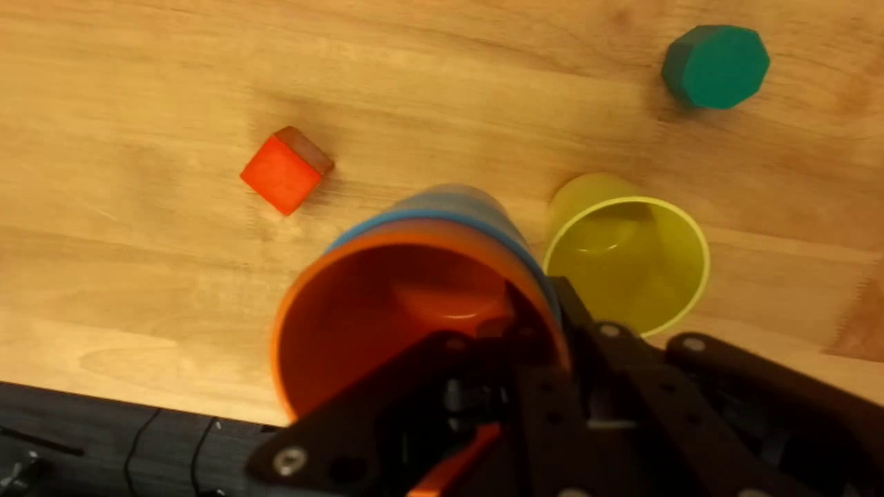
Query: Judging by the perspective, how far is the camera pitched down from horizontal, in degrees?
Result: 65
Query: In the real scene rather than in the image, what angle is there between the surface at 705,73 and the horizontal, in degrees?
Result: 3
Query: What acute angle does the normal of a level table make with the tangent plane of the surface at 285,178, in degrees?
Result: 89
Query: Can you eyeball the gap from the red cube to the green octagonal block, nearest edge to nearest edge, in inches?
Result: 7.6
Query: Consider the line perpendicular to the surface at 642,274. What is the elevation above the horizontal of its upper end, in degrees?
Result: 8
